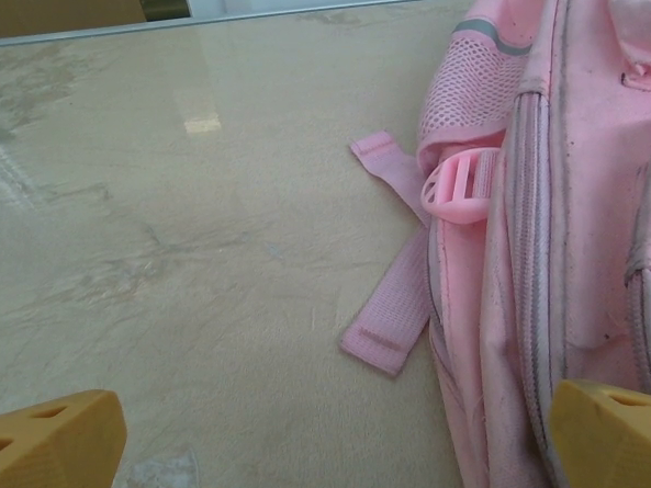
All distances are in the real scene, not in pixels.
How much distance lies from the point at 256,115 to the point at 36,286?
0.147m

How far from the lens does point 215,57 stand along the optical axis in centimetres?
30.6

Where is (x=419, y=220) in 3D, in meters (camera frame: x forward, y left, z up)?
(0.208, -0.046, 0.011)

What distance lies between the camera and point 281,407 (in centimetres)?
15.6

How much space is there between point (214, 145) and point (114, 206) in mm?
63

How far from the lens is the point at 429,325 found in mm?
173

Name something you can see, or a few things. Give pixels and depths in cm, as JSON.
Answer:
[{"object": "pink buckle", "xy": [459, 183], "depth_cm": 17.3}]

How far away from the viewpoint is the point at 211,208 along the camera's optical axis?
0.703 feet

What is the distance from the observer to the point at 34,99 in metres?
0.286

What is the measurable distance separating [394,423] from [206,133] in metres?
0.188

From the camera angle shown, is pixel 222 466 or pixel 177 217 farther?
pixel 177 217

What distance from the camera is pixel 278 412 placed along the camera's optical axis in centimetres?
15.5

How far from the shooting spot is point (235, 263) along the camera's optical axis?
0.193 m

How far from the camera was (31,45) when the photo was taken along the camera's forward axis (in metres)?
0.334

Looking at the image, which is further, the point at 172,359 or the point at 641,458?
the point at 172,359

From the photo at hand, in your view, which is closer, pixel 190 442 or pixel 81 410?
pixel 81 410

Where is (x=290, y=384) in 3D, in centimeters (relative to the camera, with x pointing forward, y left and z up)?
(16.1, 1.3, -5.3)

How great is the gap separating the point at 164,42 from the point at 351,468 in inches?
12.52
